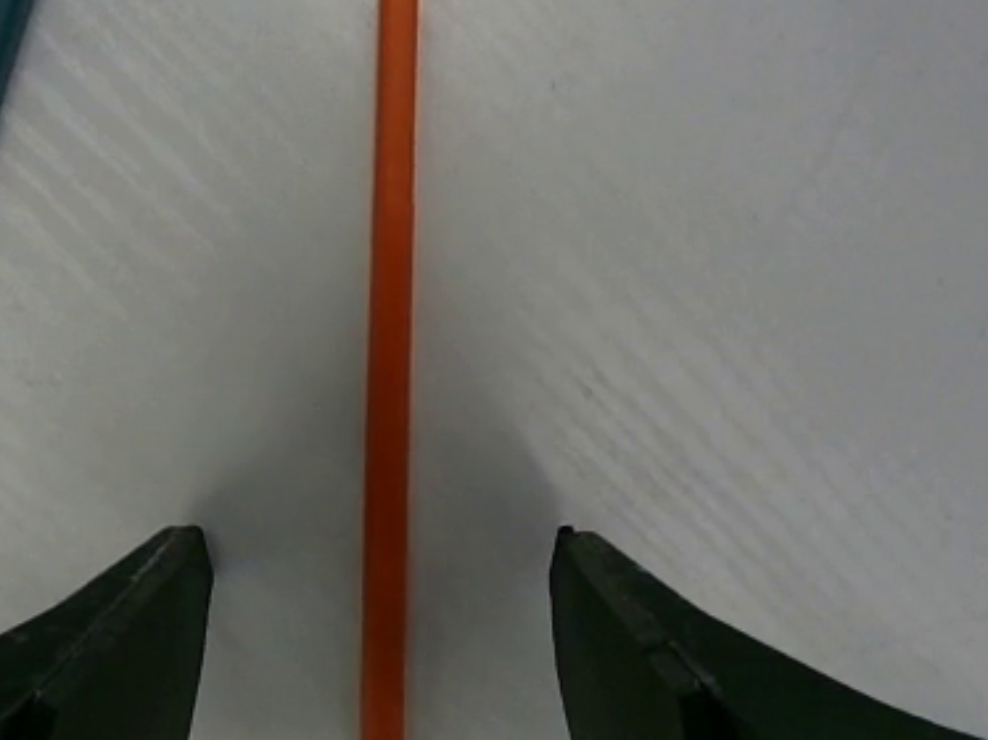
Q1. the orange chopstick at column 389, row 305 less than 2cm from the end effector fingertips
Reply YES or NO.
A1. NO.

